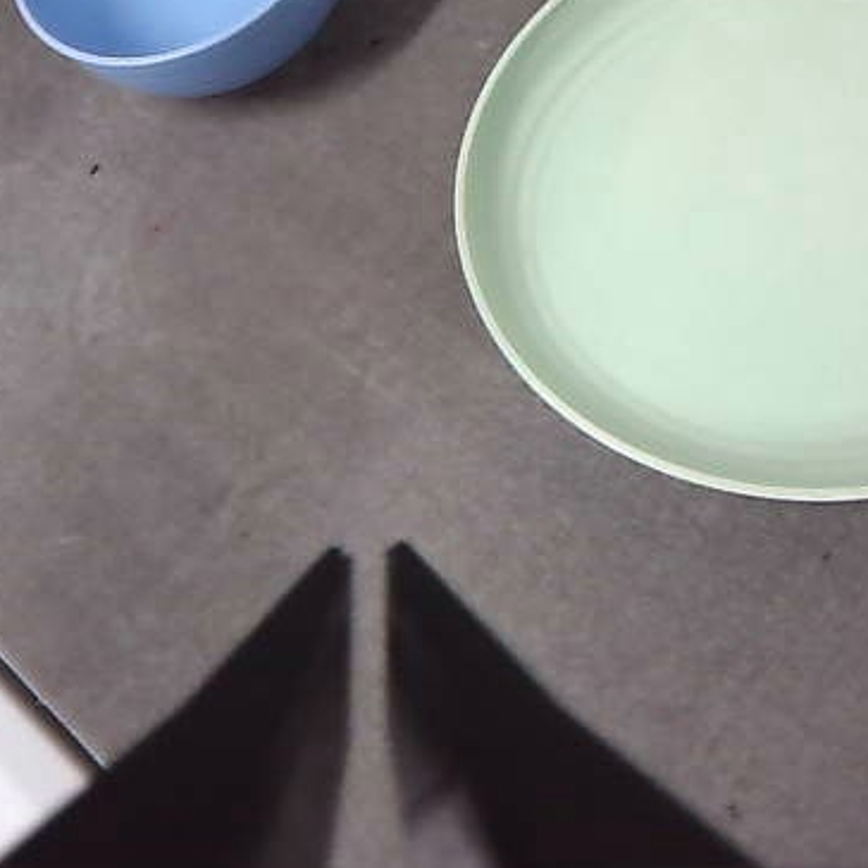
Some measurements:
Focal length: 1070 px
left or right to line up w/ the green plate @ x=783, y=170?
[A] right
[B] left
A
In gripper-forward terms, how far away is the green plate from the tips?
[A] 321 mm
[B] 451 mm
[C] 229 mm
C
